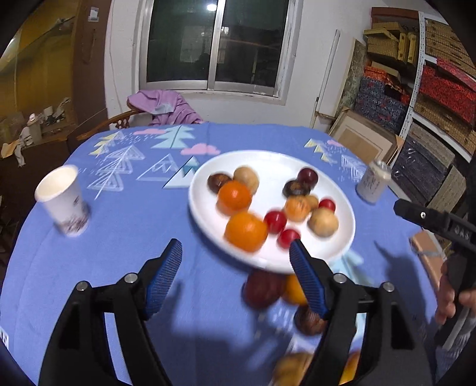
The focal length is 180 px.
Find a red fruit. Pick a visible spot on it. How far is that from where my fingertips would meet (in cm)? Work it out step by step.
Where the fingertips would meet: at (234, 243), depth ≈ 13.1 cm
Red fruit: at (276, 220), depth ≈ 22.2 cm
Forward = object depth - fingertip depth = 22.2 - 13.1 = 9.1 cm
Right of the fingertips ≈ 5.2 cm
Down from the fingertips ≈ -0.4 cm
Straight-line distance = √(forward² + right² + down²) = √(9.1² + 5.2² + (-0.4)²) = 10.5 cm
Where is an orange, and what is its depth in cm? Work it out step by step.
Position in the image: (245, 231)
Opposite edges: (227, 222), (265, 240)
Size in pixels = √((265 - 227)² + (240 - 222)²) = 42 px
Real size ≈ 4.5 cm
Depth = focal length · real size / size in pixels = 180 · 4.5 / 42 = 19.3 cm
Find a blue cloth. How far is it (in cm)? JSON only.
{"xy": [207, 339], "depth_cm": 13.3}
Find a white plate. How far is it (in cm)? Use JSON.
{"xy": [275, 169], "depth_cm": 35.0}
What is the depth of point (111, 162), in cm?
33.2
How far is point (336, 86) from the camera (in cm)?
116.7
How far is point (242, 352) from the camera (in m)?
0.13
